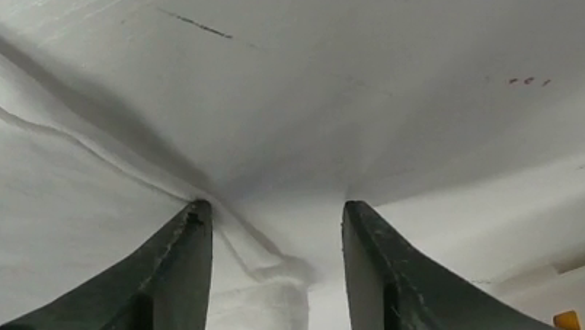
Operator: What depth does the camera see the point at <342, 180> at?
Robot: 5.8in.
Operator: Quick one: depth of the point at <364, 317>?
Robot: 4.3in.
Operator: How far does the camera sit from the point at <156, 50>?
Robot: 4.3in.
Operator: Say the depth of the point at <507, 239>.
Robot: 7.0in.
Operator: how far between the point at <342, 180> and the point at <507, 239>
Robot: 2.3in.
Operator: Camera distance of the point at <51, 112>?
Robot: 4.7in.
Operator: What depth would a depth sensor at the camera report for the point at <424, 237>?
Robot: 6.8in.
